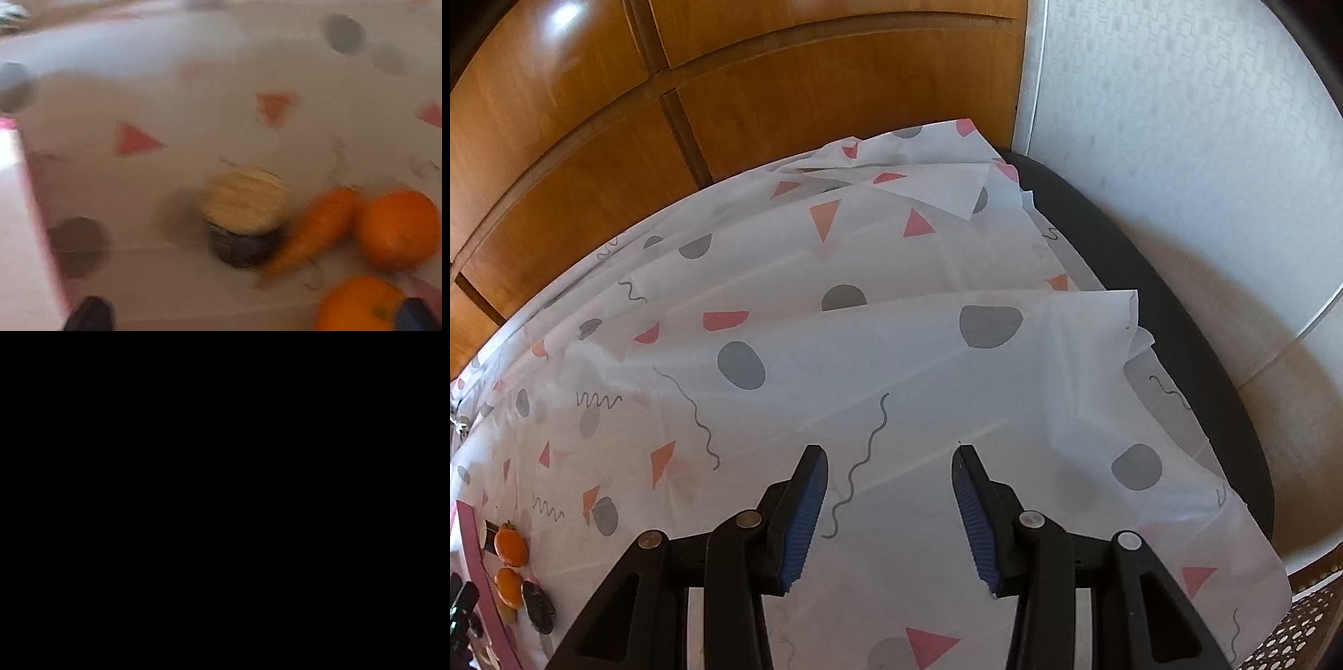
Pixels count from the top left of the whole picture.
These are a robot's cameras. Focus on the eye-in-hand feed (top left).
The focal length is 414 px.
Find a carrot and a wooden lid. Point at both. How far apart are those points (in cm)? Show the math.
Carrot: at (314, 229), depth ≈ 18.0 cm
Wooden lid: at (247, 216), depth ≈ 16.4 cm
Difference in the image plane ≈ 3.0 cm
Depth difference = 18.0 - 16.4 = 1.6 cm
Total distance = √(difference in the image plane² + depth difference²) = √(3.0² + 1.6²) = 3.4 cm
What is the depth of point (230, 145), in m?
0.218
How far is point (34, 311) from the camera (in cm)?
15.4
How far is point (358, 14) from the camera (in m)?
0.271
